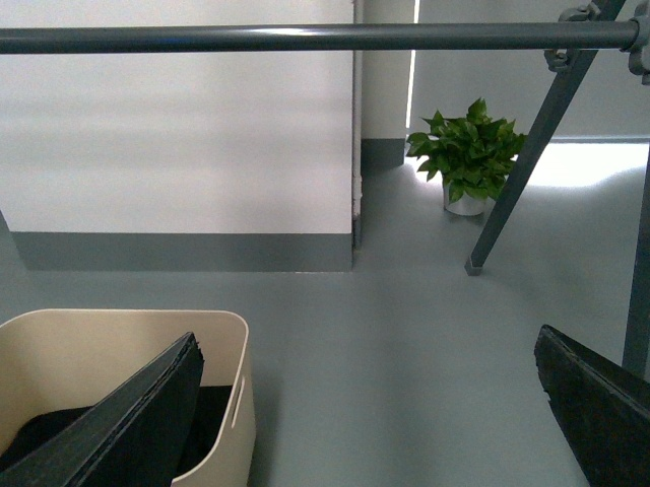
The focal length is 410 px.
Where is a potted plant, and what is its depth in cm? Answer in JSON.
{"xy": [472, 149], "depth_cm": 127.0}
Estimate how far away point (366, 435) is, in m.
0.687
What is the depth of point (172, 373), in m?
0.082
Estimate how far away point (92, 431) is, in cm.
6.6
